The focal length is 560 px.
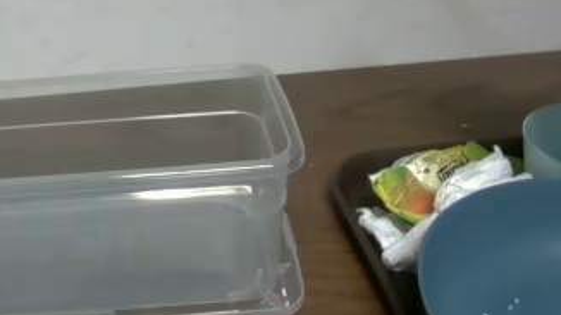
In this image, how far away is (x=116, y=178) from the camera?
0.257 meters

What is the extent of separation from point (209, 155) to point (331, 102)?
0.214m

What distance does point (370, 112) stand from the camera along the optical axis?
55.2cm

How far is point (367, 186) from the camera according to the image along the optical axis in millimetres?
422

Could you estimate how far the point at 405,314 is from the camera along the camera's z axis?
0.315 meters

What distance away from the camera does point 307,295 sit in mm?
339

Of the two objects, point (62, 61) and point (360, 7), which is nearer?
point (62, 61)

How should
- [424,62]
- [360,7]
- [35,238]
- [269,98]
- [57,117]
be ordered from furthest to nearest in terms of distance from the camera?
[424,62]
[360,7]
[57,117]
[269,98]
[35,238]

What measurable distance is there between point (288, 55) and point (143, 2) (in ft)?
0.545

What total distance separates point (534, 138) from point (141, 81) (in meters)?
0.272

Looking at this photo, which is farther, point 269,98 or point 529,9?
point 529,9

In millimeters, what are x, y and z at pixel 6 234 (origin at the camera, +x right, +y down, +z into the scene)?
(-142, 40, 269)

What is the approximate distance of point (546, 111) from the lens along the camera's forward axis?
0.435 meters

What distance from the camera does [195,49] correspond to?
0.594 metres

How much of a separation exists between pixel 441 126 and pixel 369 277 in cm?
21.8

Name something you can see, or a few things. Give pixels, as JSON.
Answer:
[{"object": "clear tub", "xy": [59, 243]}]

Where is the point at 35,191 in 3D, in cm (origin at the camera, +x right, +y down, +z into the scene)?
(-11.7, 1.6, 25.1)

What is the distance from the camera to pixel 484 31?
0.658m
